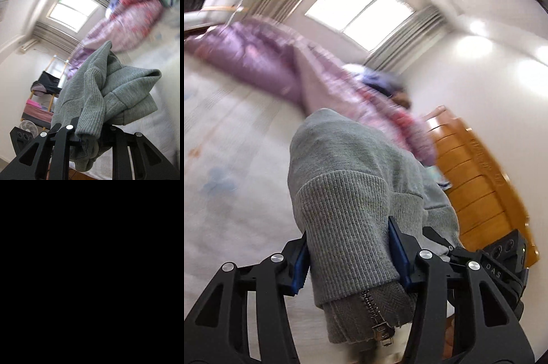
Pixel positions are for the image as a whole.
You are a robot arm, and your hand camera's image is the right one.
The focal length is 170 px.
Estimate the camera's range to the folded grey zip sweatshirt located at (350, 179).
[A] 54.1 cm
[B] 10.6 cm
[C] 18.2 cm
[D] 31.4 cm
[B] 10.6 cm
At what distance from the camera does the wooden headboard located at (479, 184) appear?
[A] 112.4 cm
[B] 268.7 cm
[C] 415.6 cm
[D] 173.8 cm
[A] 112.4 cm
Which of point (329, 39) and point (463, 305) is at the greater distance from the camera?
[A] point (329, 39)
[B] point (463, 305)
[A] point (329, 39)
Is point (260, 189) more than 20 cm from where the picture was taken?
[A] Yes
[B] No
[A] Yes
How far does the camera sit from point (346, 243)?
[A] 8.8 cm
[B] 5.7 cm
[A] 8.8 cm
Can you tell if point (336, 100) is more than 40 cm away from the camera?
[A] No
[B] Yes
[B] Yes
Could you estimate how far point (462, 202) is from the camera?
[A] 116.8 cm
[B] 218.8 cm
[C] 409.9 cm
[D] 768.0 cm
[A] 116.8 cm
